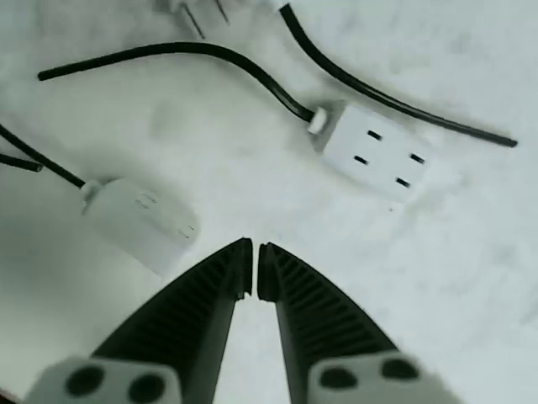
Prompt: Along whichever side is longest, how long is the plain white block? Report lengths in cm. Reply in plain English.
Response: In the real world, the longest dimension of the plain white block is about 4.8cm.

Prompt: how far away is the plain white block at pixel column 138, row 215 from the white outlet socket at pixel column 373, row 151
Report lengths in cm. Reply in plain English.
Response: The distance separating the white outlet socket and the plain white block is roughly 10.9cm.

